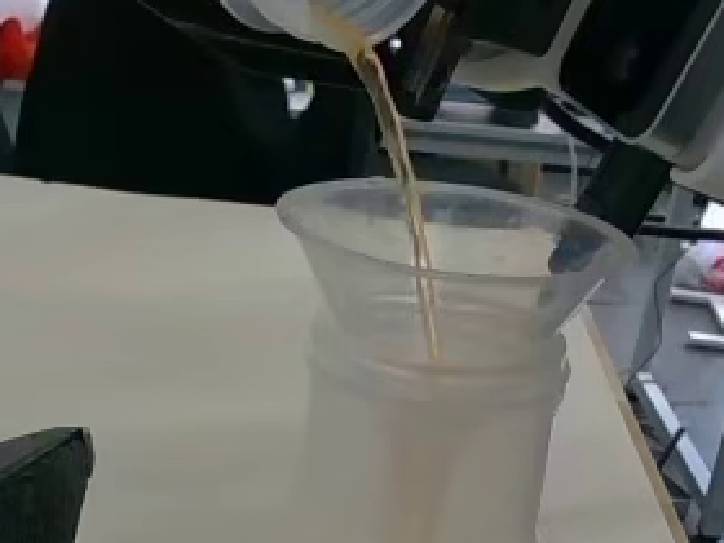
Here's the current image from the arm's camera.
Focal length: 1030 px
From the point at [451, 73], how far is the point at [621, 466]?
1) 6.6 in
2) 11.1 in
Answer: 2
Depth to the point at [676, 27], please.
1) 9.1 in
2) 17.0 in
Answer: 1
Checking: how far is the point at [451, 73] from my camera right now?
1) 14.7 in
2) 5.7 in
3) 3.6 in
4) 9.2 in
Answer: 4
Taking 2 in as the threshold, is the point at [11, 521] beyond it from the camera?
1) No
2) Yes
Answer: 2
Distance between the point at [11, 521] and the point at [634, 109] please
1) 14.8 in
2) 7.5 in
3) 3.8 in
Answer: 2
i need the depth for the point at [621, 466]
1) 18.2 in
2) 27.0 in
3) 12.2 in
4) 40.1 in
Answer: 1
